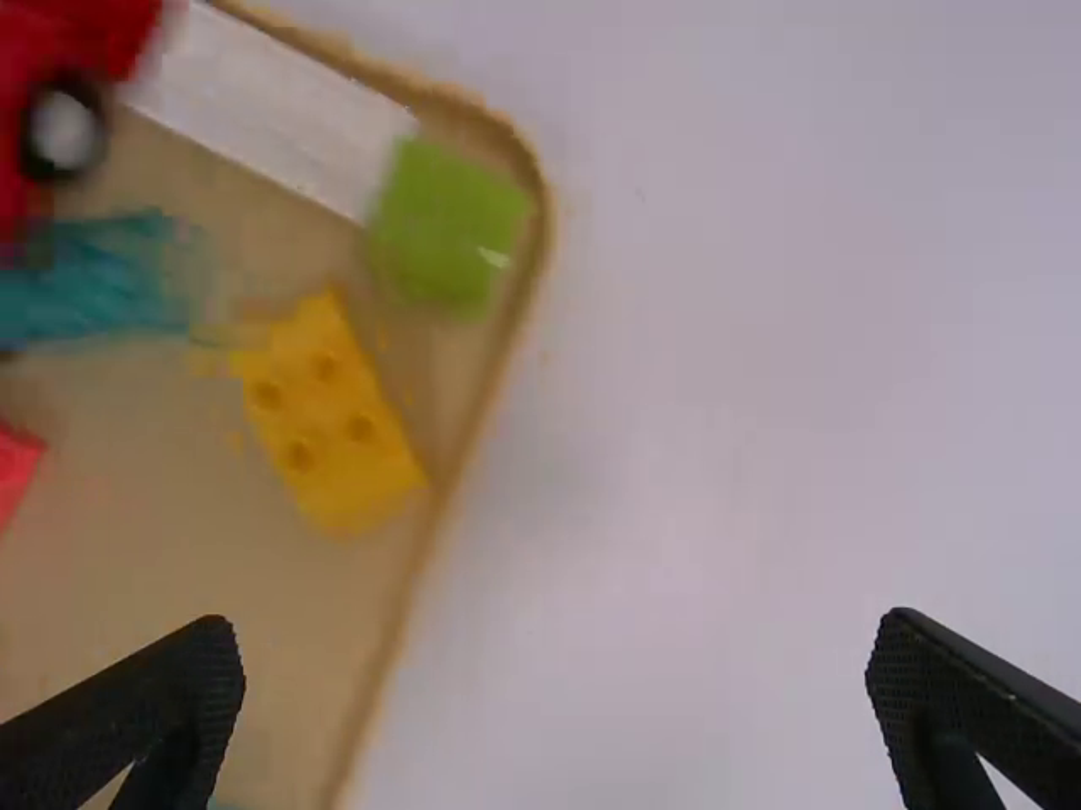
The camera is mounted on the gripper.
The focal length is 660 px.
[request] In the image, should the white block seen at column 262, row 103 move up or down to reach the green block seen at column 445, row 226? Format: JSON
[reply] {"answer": "down"}
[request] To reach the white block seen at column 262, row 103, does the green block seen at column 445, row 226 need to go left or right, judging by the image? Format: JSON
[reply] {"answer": "left"}
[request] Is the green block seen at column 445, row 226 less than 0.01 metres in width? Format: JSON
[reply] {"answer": false}
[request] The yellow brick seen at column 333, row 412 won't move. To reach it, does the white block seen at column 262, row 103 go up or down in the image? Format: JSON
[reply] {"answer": "down"}
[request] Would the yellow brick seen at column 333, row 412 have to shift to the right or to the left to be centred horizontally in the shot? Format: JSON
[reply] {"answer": "right"}
